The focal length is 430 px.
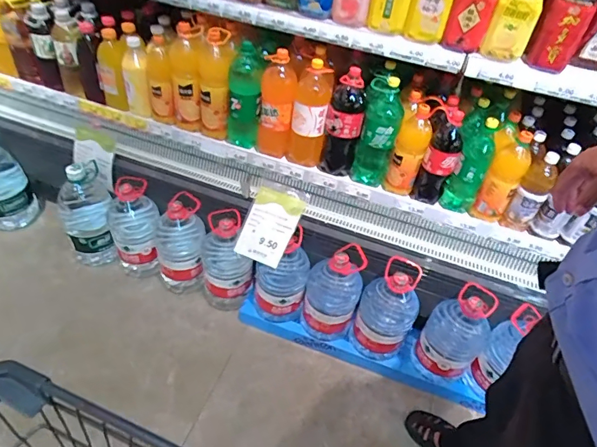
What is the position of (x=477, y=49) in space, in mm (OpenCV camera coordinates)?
(418, -406, 1015)

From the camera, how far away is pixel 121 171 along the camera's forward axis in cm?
140.3

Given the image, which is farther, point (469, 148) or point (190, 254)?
point (190, 254)

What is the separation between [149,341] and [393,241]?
0.771 meters

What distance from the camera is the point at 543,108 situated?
3.983 feet

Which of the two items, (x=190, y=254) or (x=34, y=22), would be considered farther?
(x=34, y=22)

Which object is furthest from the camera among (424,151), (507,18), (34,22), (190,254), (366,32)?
(34,22)

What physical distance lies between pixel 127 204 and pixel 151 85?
0.375 metres

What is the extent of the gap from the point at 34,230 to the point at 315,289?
1.058 m

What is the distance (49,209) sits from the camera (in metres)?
1.546

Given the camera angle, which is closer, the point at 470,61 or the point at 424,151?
the point at 470,61

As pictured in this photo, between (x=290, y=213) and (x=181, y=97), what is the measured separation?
481 millimetres

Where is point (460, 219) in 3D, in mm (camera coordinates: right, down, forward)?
(454, -11, 1214)

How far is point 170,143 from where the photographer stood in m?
1.349

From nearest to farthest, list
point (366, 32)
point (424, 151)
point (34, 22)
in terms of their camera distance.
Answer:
point (366, 32) → point (424, 151) → point (34, 22)

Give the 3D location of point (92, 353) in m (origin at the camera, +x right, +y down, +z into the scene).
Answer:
(-0.575, 0.362, 1.210)

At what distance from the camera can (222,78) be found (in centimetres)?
124.4

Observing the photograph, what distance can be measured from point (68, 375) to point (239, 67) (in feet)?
3.027

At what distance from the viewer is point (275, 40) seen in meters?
1.238

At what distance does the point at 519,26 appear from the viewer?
0.960 metres

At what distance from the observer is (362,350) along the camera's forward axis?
128.1cm

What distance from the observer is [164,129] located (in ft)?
4.542

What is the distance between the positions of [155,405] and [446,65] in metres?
1.143
